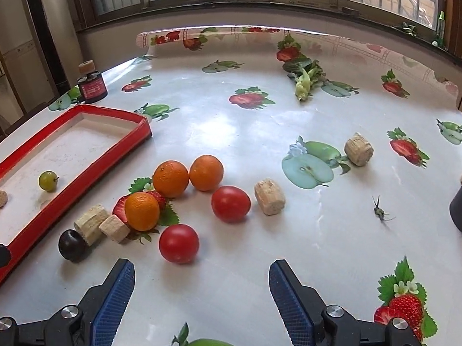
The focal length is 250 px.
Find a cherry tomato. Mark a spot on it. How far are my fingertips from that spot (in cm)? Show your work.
Where the fingertips would meet: pixel (202, 266), depth ≈ 12.9 cm
Cherry tomato: pixel (230, 202), depth ≈ 20.3 cm
Forward = object depth − fingertip depth = 20.3 − 12.9 = 7.4 cm
Right of the fingertips ≈ 2.4 cm
Down from the fingertips ≈ -3.4 cm
Distance = √(forward² + right² + down²) = √(7.4² + 2.4² + (-3.4)²) = 8.5 cm
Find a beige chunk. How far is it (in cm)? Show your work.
Pixel: (270, 197)
Opposite edges: (262, 180), (278, 213)
Size in pixels = √((278 − 262)² + (213 − 180)²) = 37 px
Real size ≈ 3.3 cm
Distance = focal length × real size ÷ size in pixels = 250 × 3.3 ÷ 37 = 22.3 cm
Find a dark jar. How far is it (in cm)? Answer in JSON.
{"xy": [91, 84], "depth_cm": 43.7}
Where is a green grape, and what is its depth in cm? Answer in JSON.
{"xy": [49, 179], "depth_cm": 26.7}
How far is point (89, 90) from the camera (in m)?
0.444
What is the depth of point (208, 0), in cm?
109.6
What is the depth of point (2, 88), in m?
1.395
